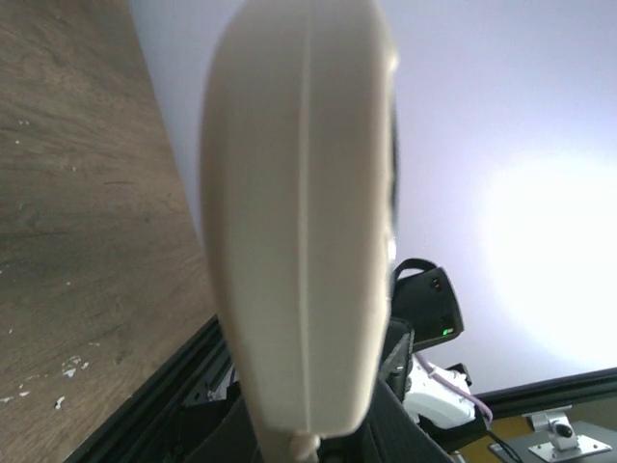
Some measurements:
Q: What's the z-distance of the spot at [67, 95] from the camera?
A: approximately 17.7 inches
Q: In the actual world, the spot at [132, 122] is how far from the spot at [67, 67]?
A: approximately 5.1 inches
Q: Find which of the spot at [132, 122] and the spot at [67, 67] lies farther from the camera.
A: the spot at [132, 122]
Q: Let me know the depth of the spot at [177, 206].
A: approximately 26.4 inches
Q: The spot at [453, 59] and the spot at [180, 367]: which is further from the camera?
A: the spot at [453, 59]
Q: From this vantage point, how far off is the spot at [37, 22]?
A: approximately 17.0 inches
